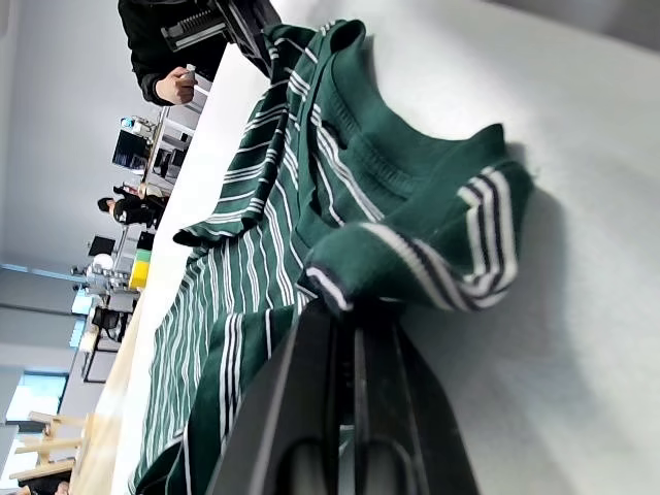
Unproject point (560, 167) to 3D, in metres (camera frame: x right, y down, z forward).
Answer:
(0.064, -0.029, 0.089)

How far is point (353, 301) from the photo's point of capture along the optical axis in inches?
2.97

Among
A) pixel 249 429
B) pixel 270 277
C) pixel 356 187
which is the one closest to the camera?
pixel 249 429

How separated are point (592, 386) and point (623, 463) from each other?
0.68 inches

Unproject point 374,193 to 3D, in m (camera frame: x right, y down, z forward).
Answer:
(0.015, -0.030, 0.123)

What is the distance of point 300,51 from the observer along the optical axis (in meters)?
0.247

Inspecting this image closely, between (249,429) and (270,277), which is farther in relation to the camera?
(270,277)

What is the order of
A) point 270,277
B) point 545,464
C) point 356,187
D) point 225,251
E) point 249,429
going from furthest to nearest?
1. point 225,251
2. point 270,277
3. point 356,187
4. point 545,464
5. point 249,429

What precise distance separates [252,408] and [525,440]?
0.242 feet

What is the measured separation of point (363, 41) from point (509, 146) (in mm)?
137

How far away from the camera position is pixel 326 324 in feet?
0.234

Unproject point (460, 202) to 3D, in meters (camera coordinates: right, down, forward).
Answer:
(0.034, -0.018, 0.085)

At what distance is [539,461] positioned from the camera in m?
0.081

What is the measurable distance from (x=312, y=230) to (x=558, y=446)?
12.6 cm

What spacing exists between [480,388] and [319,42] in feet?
0.783

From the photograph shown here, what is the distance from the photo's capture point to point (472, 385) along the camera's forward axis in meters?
0.096

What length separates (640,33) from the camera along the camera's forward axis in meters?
0.082

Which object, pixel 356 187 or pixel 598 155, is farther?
pixel 356 187

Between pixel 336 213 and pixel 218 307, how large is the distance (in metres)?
0.168

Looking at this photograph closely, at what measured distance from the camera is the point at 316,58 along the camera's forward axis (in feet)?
0.708

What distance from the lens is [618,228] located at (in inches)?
3.11

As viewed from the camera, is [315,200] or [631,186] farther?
[315,200]

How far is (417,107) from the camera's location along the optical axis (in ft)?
0.454
